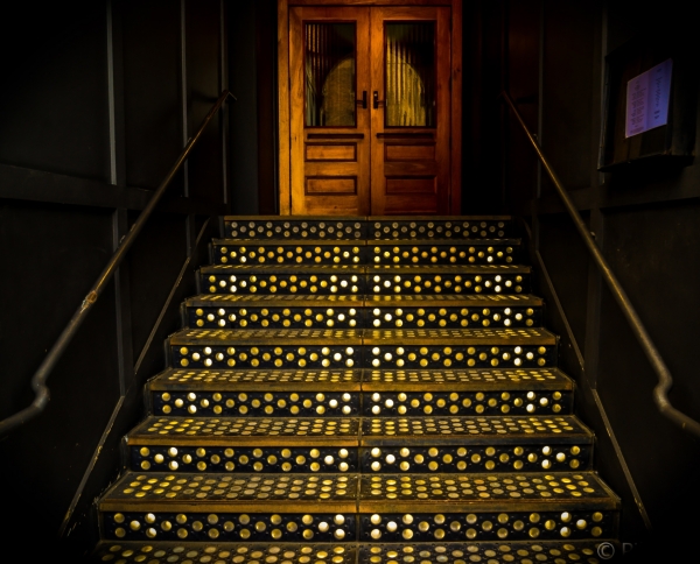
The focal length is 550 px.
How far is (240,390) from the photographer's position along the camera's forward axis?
8.68 ft

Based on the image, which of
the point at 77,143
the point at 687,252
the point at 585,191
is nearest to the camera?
the point at 687,252

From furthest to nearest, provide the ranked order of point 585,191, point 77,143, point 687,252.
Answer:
point 585,191 → point 77,143 → point 687,252

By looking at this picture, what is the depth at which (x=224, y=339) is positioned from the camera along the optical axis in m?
2.90

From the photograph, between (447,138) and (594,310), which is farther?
(447,138)

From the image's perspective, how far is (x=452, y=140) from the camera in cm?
550

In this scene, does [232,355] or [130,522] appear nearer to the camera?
[130,522]

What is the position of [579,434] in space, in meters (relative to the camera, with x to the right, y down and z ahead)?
(1.00, 0.66, 2.41)

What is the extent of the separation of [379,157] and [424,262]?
7.09ft

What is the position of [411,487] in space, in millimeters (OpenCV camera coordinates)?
(251, 844, 2268)

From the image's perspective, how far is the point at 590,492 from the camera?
221cm

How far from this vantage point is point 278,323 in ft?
10.3

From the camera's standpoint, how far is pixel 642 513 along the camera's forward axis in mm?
2018

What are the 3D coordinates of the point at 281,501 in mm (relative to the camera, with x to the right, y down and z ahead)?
(-264, 852, 2145)

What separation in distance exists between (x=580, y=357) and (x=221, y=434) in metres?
1.71

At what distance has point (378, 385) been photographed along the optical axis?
8.61 feet

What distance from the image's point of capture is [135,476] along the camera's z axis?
95.4 inches

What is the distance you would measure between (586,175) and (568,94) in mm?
542

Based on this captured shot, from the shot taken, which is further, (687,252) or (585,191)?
(585,191)

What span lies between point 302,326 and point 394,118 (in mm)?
3109

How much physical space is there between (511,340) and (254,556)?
1.61 m

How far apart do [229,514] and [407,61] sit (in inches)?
184

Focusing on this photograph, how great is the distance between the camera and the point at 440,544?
213 centimetres
